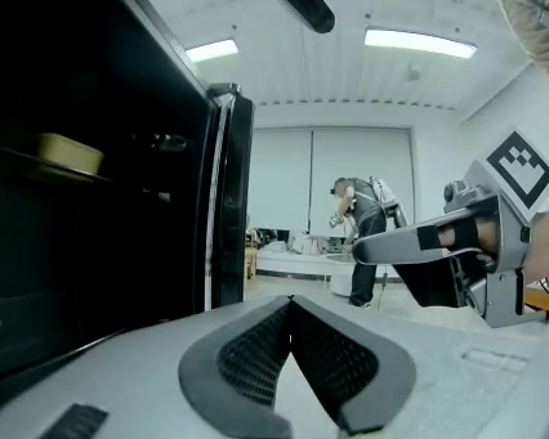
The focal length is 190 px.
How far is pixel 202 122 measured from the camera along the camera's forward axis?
0.902ft

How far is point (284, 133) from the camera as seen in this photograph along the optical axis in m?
3.34

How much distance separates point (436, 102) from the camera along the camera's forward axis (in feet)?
7.55

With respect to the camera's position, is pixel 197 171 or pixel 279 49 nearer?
pixel 197 171

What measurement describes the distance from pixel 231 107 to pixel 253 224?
319.7 cm

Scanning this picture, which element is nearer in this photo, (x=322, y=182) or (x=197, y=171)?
(x=197, y=171)

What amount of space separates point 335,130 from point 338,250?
2083mm

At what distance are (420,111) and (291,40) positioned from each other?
2567mm

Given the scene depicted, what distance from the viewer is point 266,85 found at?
8.573 ft

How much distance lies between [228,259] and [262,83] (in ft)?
10.22

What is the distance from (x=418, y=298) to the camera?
16.2cm

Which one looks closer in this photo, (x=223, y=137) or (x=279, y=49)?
(x=223, y=137)

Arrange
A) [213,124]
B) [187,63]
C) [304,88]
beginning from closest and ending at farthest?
[187,63] < [213,124] < [304,88]

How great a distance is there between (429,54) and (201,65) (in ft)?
9.95

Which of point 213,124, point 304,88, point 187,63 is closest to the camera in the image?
point 187,63

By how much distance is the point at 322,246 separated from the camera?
2.99 m

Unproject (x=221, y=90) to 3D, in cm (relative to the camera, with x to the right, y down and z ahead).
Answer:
(-9.1, -20.7, 27.3)

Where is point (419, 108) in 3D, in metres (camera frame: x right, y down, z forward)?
(2.552, -1.918, 2.565)

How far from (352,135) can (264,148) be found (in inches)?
63.21

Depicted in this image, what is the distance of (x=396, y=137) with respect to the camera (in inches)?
112.99

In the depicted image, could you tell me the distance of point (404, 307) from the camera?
5.780 feet

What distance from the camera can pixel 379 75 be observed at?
2043 millimetres

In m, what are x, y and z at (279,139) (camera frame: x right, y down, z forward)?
(0.068, -1.453, 3.358)
